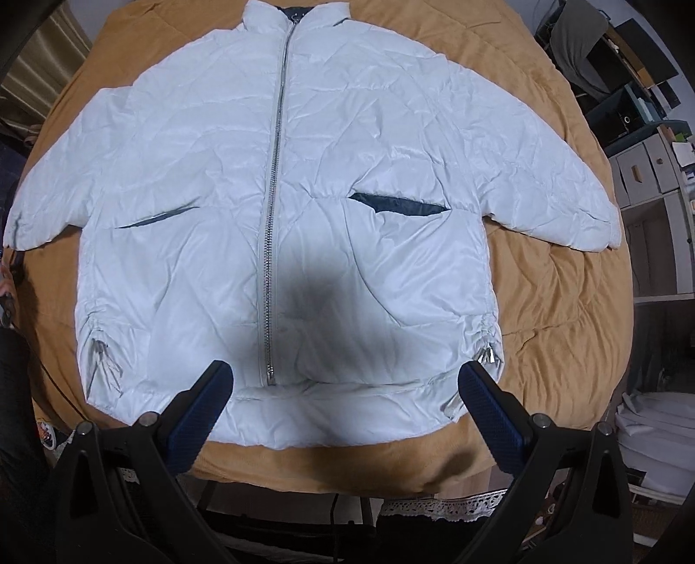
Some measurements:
nearer of the orange bedspread at (555, 303) and pixel (225, 195): Pixel (225, 195).
viewer distance to pixel (224, 418): 24.8 cm.
pixel (381, 452) observed depth: 27.2 cm.
distance camera to the white puffer jacket at (329, 208): 30.7 cm.
pixel (195, 474) depth value: 28.3 cm.
pixel (175, 373) observed depth: 25.5 cm.
